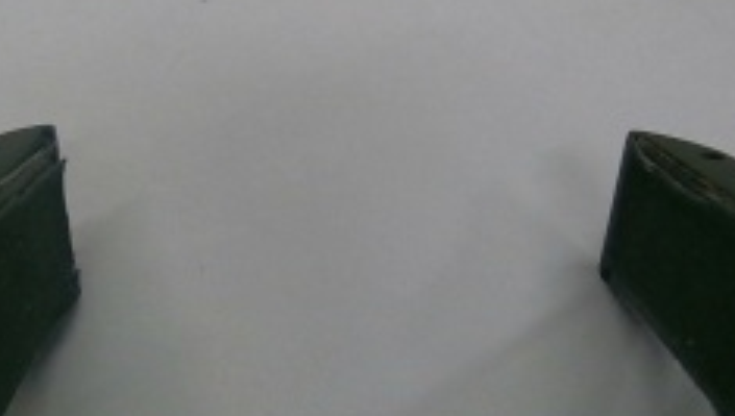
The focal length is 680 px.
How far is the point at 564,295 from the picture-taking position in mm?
105

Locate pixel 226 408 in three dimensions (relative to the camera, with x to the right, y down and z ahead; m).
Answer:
(-0.019, 0.027, 0.090)

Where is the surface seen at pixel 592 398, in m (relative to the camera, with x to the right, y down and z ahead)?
(0.030, 0.026, 0.098)

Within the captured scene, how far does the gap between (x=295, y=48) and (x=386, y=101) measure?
2.1 cm

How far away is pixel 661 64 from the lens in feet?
0.440

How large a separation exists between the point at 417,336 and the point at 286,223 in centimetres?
2.6

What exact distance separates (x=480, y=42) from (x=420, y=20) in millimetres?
12

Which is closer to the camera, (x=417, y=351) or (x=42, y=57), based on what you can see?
(x=417, y=351)

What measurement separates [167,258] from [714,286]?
0.071 m

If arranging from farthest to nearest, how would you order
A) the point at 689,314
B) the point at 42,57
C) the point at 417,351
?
the point at 42,57
the point at 417,351
the point at 689,314

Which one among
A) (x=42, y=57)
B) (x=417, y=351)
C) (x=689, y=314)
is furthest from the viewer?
(x=42, y=57)

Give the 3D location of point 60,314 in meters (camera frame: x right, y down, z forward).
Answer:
(-0.042, 0.015, 0.090)

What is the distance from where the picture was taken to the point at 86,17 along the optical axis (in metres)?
0.124

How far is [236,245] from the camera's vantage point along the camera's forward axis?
103 mm

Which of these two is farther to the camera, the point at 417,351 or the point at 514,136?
the point at 514,136

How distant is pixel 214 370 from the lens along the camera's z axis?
0.092 m

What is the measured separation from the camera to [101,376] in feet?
0.294

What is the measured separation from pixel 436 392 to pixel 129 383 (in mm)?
42

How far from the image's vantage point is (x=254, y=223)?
4.15 inches

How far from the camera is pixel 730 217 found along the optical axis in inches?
2.72

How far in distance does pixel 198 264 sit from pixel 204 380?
1.8cm

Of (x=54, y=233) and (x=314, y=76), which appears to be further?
(x=314, y=76)

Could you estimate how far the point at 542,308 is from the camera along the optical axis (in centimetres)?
10.4
